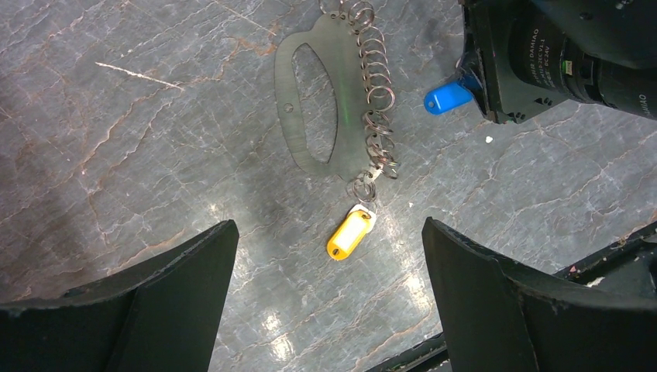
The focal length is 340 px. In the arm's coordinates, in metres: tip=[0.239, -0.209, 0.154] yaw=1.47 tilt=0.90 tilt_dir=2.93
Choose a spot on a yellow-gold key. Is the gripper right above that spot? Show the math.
Yellow-gold key: at (356, 225)
Where the gripper would land: (307, 210)
Gap right in the image ≈ 0.043 m
Gap up in the image ≈ -0.012 m
Image right, in the arm's axes = (cos(yaw), sin(yaw)) = (cos(1.47), sin(1.47)) = (0.101, 0.995)
Image up, in the arm's axes = (-sin(yaw), cos(yaw)) = (-0.995, 0.101)
Move = gap right × image right + gap up × image up = 0.043 × (0.101, 0.995) + (-0.012) × (-0.995, 0.101) = (0.016, 0.042) m
Target = tip + move = (0.239, -0.209) + (0.016, 0.042) = (0.255, -0.167) m
Distance to move = √(0.016² + 0.042²) = 0.045 m
Lined up (within 0.02 m)? 0.045 ≥ 0.02, so no
